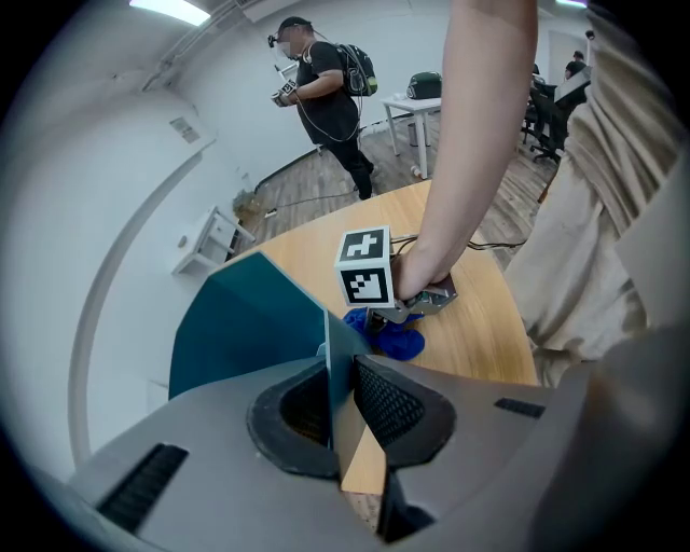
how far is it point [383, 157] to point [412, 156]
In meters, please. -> 0.43
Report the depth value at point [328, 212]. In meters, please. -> 1.91
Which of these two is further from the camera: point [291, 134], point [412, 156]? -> point [291, 134]
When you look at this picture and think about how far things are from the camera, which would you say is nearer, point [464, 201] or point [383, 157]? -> point [464, 201]
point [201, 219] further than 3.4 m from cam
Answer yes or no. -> no
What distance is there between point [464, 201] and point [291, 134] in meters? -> 3.95
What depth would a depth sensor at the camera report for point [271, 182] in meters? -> 3.17
